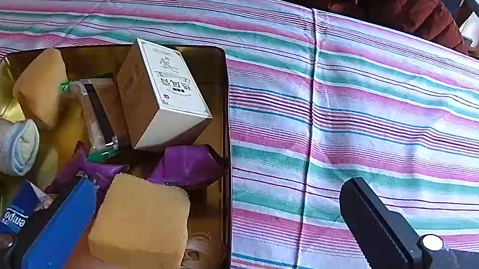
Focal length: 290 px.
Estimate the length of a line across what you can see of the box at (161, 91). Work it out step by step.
True size ≈ 6.9 cm
Endpoints: (121, 102), (195, 83)
Apparent size = √((195 - 121)² + (102 - 83)²) = 76 px
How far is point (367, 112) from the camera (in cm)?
30.7
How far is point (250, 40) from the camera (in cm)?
38.7
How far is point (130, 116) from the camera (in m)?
0.24
